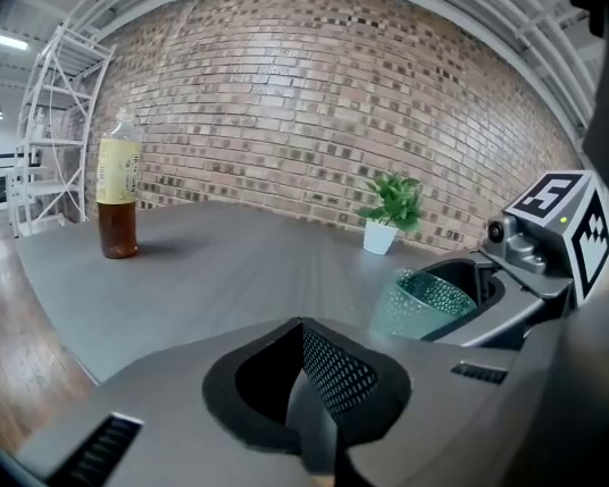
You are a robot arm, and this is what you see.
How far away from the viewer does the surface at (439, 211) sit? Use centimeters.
75.6 cm
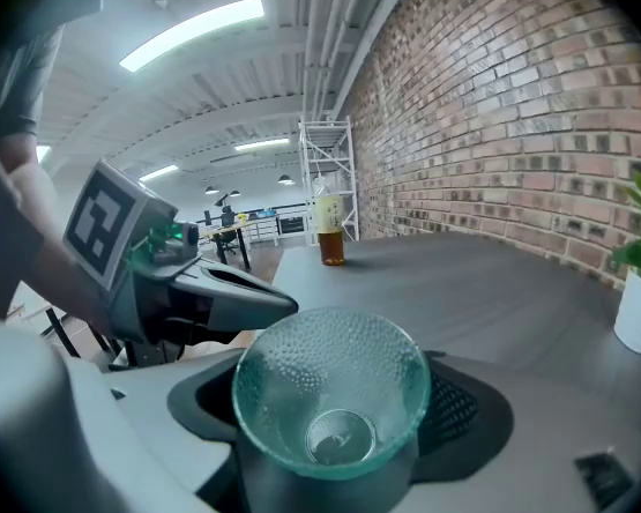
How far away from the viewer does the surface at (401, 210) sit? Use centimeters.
119.1 cm
